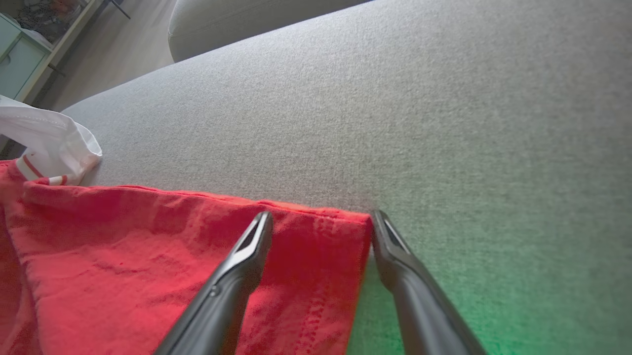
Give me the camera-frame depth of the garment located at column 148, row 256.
16.2 cm
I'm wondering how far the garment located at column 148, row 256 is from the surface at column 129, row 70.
211.0 cm
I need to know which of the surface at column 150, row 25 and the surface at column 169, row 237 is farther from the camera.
the surface at column 150, row 25
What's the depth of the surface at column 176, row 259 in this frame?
15.4 cm
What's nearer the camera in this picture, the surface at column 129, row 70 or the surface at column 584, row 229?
the surface at column 584, row 229
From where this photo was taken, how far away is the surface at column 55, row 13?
168.9 cm
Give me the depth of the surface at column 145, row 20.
193.4 cm
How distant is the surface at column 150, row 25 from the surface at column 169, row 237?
242.6 cm
